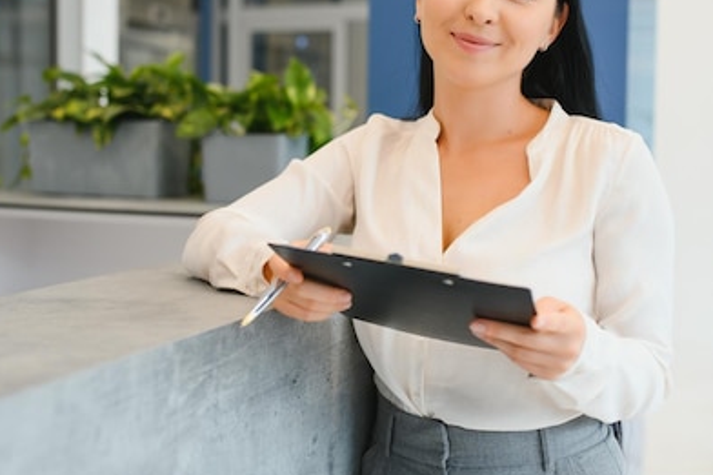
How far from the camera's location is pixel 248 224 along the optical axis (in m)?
1.50

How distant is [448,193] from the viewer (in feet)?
4.98

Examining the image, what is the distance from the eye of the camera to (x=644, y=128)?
9.63 feet

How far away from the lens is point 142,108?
9.48 feet

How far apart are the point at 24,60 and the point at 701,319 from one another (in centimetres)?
438

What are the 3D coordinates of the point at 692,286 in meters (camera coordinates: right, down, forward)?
(2.12, 0.31, 6.65)

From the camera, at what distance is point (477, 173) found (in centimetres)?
152

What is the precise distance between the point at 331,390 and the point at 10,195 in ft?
6.07

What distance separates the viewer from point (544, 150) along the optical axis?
4.82ft

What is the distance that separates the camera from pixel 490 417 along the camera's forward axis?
139 cm

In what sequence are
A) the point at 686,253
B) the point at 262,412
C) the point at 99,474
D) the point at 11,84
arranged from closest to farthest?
1. the point at 99,474
2. the point at 262,412
3. the point at 11,84
4. the point at 686,253

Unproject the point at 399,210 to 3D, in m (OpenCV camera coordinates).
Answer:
(0.06, -0.04, 1.51)

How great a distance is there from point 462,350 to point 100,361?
0.56 m

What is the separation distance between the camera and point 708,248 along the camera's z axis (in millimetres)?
6582

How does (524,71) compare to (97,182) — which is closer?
(524,71)

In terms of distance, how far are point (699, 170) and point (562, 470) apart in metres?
5.60

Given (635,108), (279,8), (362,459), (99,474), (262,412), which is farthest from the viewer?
(279,8)

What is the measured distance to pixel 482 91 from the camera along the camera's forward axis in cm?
152

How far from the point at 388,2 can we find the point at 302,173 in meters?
1.05

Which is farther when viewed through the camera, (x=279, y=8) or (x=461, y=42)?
(x=279, y=8)

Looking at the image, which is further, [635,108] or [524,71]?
[635,108]

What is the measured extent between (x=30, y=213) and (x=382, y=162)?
150 centimetres

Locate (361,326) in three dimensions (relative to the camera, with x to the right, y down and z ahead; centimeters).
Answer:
(1, 13, 150)
